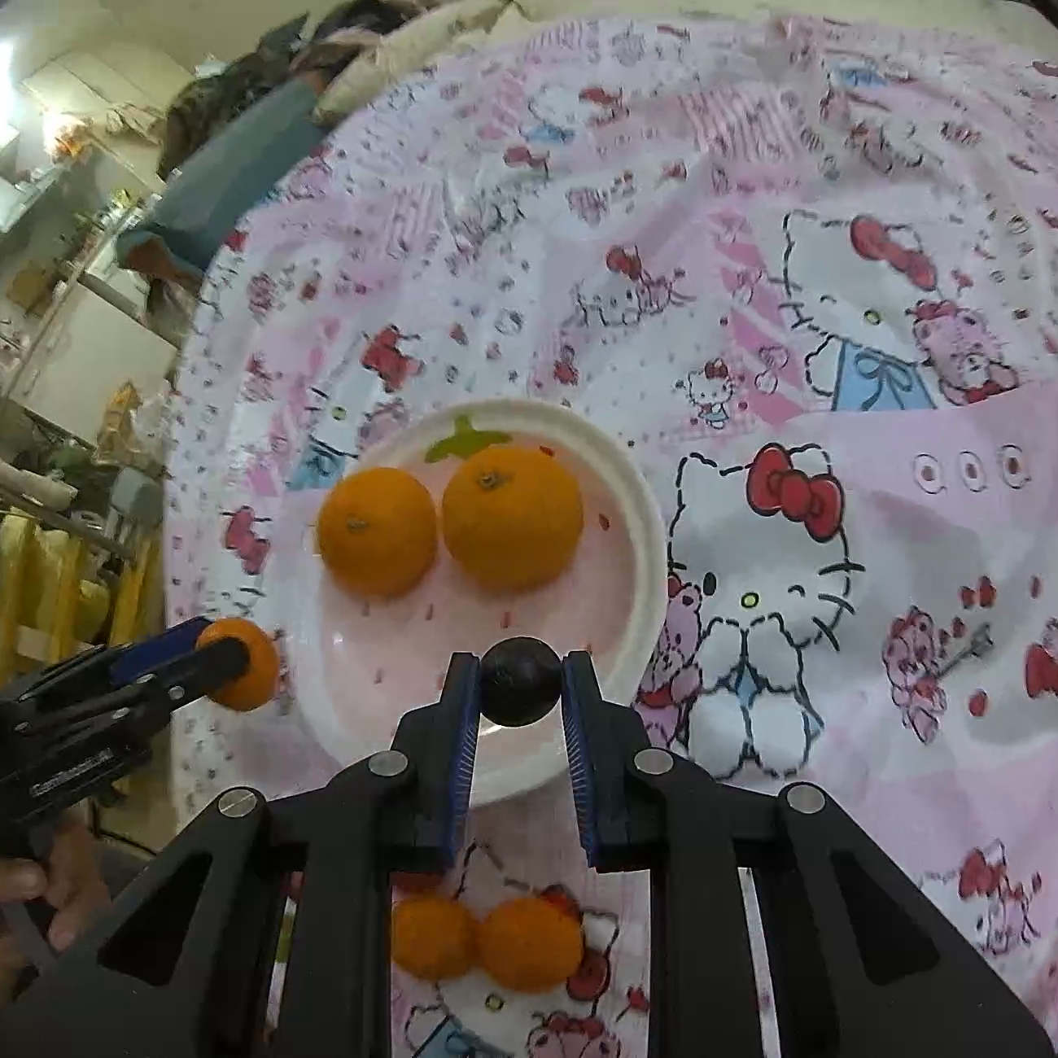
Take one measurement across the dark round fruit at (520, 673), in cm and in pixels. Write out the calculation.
Physical size ≈ 2.4 cm
Edge pixels: (520, 636), (520, 726)
Apparent size = 726 - 636 = 90 px
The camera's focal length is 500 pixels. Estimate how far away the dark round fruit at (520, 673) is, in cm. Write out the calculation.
Depth = focal length × physical size / apparent size = 500 × 2.4 / 90 = 13.3 cm
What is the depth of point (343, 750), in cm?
21.2
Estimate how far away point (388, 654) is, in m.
0.251
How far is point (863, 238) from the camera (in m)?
0.184
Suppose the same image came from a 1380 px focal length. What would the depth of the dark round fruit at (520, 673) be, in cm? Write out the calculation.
Depth = focal length × physical size / apparent size = 1380 × 2.4 / 90 = 36.8 cm
